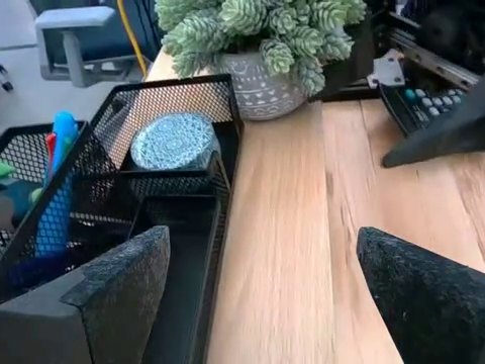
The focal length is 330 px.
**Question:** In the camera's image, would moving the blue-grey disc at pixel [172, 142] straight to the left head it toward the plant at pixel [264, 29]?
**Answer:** no

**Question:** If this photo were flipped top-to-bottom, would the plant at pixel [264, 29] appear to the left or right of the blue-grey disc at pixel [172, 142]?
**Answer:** right

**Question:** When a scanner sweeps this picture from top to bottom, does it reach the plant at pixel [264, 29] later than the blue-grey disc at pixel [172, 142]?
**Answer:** no

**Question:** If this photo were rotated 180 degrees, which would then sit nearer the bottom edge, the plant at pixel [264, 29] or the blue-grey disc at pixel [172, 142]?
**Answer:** the plant

